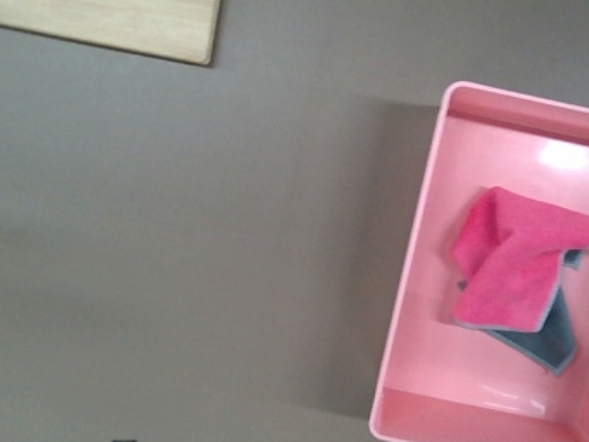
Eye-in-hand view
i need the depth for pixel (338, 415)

58.9 centimetres

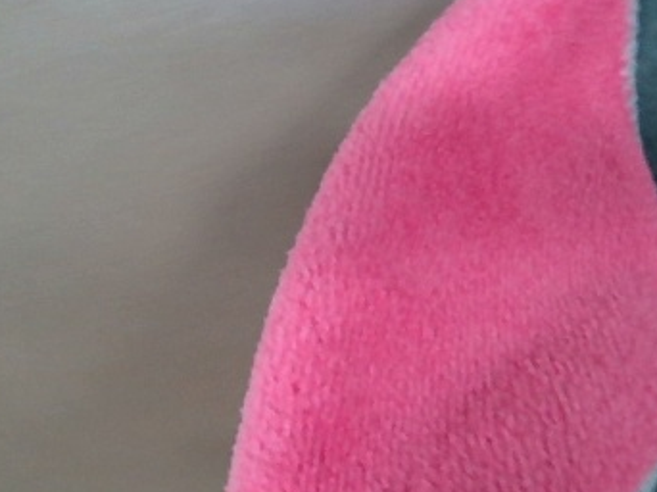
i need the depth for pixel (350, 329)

12.8 centimetres

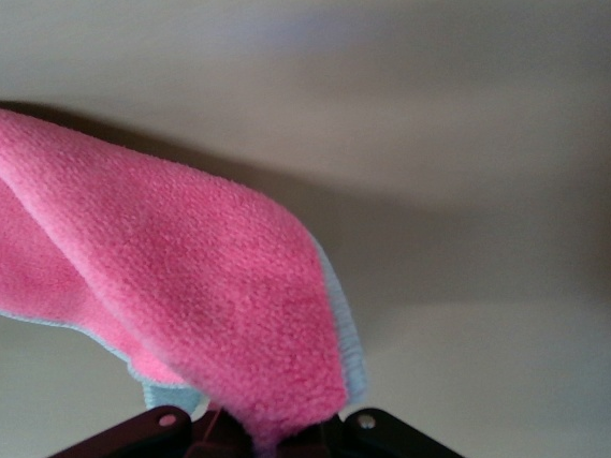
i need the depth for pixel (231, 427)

11.0 centimetres

